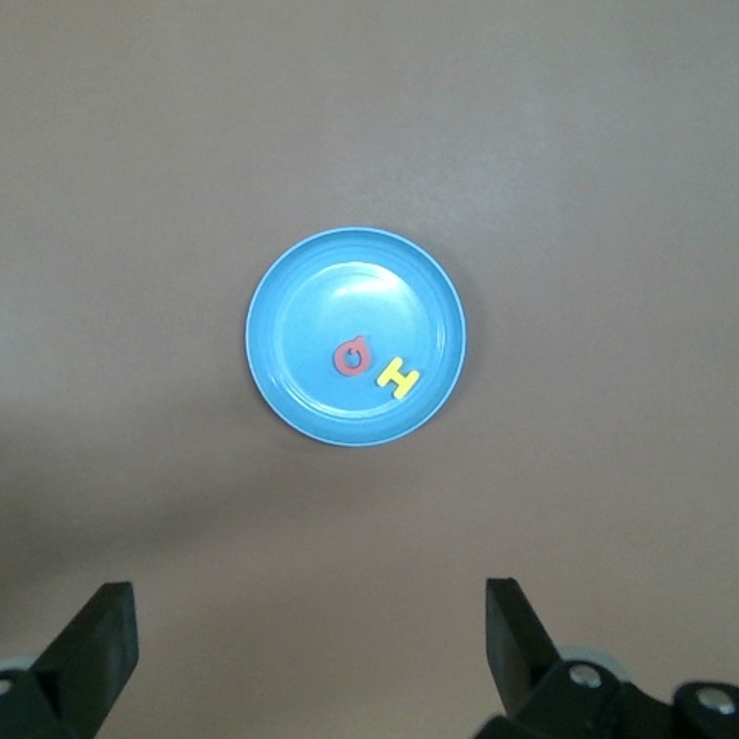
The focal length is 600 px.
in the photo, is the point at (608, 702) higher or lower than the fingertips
lower

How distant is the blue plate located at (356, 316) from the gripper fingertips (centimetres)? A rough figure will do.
40

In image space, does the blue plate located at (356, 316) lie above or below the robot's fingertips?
above

